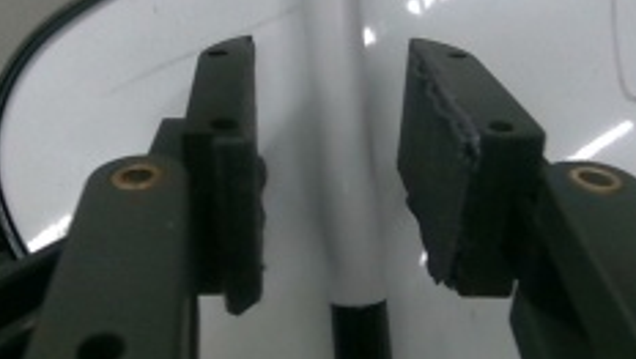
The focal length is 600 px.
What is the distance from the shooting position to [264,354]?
0.12 meters

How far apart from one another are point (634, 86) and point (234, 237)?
0.09m

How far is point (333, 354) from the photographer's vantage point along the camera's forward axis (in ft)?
0.38

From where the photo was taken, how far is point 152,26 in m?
0.11

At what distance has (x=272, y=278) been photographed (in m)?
0.12

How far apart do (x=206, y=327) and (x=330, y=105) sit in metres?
0.05

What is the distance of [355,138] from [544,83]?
0.141 ft

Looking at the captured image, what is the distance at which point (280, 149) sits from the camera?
0.11m

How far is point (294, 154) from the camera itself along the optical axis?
0.353 feet

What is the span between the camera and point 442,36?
11.5cm

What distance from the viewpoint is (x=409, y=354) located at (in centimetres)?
11.7

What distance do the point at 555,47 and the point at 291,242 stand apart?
6.3cm

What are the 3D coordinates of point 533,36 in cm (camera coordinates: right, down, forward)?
(4.2, -2.8, 11.6)

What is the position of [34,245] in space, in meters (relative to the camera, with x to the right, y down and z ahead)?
(-0.053, 0.012, 0.110)

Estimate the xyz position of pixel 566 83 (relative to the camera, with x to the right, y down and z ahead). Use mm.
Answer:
(48, -19, 117)

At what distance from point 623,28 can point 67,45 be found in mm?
108

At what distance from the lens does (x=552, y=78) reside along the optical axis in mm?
116

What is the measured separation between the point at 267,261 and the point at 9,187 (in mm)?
50
